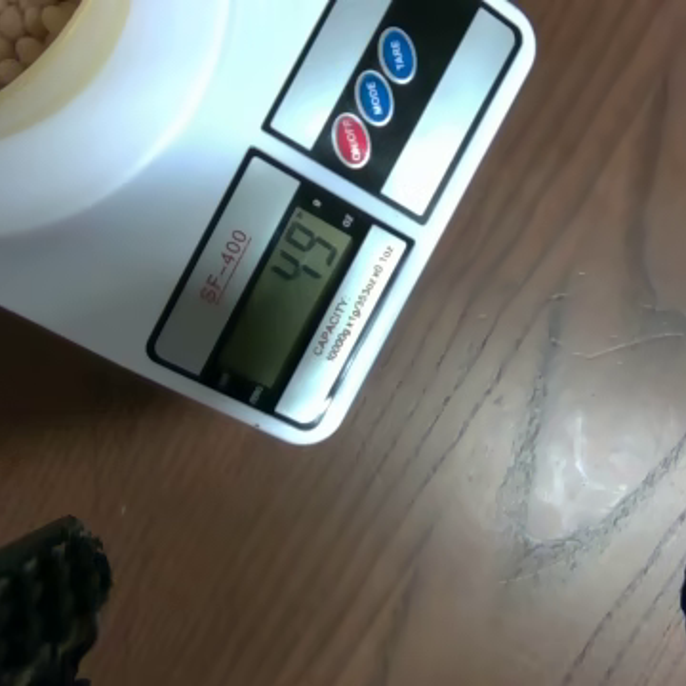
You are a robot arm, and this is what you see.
Before approaching the scale at <229, 277>, how far must I move horizontally and vertically to be lined up in cm? -> left 5.0 cm / up 1.0 cm
Along the direction of approach, how far does the scale at <229, 277> lie ahead of the tips in cm? -> 10.1 cm
